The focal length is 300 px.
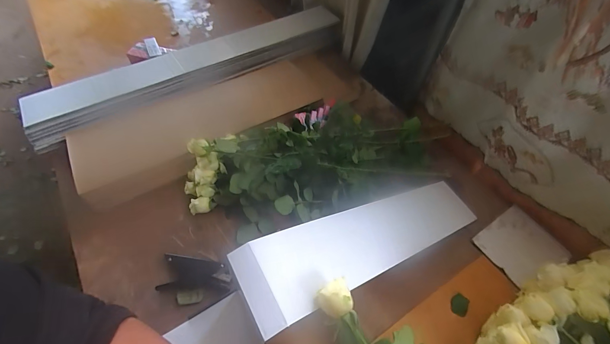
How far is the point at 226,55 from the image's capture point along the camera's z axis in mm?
963

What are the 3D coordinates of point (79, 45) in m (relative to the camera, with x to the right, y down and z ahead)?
(-0.729, -0.408, 0.960)

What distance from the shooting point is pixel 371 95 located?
95.7 centimetres

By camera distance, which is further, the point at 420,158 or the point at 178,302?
the point at 420,158

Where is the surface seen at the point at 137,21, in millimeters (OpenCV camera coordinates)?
(-593, -535, 1052)

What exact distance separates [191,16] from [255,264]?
109.9cm

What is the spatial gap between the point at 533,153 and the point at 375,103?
44.8cm

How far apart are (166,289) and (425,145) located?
683 mm

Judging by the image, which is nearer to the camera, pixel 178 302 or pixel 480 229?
pixel 178 302

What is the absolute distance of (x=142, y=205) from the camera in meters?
0.687

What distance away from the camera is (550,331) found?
465 millimetres

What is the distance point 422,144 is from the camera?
0.768 metres

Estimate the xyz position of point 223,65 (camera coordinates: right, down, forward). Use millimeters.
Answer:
(-247, -323, 902)

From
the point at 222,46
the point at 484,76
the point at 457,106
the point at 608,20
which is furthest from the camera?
the point at 222,46

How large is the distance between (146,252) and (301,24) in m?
0.878

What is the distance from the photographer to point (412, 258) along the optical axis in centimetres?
63.9

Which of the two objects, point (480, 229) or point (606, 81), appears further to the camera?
point (480, 229)

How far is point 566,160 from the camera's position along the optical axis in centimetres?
60.4

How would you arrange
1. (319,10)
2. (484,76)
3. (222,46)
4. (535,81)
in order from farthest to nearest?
(319,10), (222,46), (484,76), (535,81)

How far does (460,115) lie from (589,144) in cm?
26.4

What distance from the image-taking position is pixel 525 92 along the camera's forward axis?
61.8 cm

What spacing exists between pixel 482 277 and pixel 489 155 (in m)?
0.299

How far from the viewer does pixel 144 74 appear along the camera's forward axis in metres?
0.824
